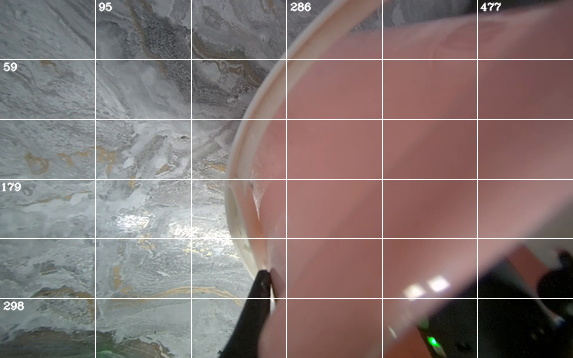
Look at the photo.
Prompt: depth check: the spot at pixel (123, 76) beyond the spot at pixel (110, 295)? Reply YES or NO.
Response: NO

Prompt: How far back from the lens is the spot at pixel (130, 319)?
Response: 7.9 inches

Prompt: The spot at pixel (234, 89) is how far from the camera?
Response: 7.6 inches

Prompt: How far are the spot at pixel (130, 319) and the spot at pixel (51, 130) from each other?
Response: 7.0 inches

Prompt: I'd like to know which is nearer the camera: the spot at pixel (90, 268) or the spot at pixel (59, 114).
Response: the spot at pixel (59, 114)

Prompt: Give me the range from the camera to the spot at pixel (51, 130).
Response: 6.1 inches

